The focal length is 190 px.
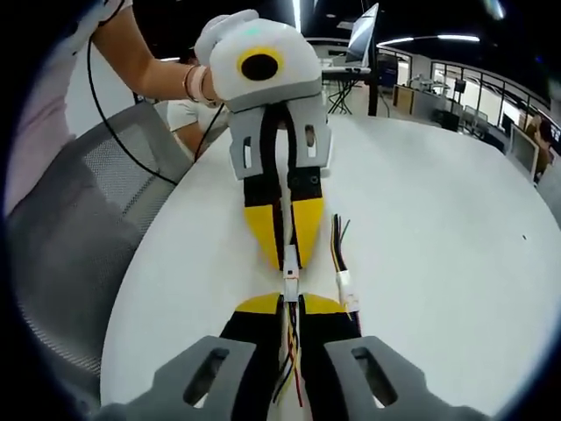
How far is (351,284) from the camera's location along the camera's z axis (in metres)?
0.125

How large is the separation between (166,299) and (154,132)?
28.1 centimetres

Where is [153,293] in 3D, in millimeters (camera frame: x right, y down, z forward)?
(-127, 76, 131)

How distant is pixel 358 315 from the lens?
0.358ft

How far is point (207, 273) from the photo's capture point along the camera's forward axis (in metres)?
0.148

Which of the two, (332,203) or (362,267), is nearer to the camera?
(362,267)

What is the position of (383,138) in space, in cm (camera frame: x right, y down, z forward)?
(21.3, -16.6, 34.3)

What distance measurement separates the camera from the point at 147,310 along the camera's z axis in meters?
0.117

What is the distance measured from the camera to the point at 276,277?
143 mm

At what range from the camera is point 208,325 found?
0.113m

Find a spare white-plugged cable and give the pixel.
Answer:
(342, 267)

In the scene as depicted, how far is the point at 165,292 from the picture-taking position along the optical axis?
5.22 inches

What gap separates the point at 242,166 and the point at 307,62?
8.7cm

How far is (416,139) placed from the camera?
1.125 ft

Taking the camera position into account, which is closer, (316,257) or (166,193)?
(316,257)

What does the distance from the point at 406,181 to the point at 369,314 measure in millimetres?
196

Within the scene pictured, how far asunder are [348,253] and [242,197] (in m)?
0.139

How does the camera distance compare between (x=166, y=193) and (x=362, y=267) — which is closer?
(x=362, y=267)
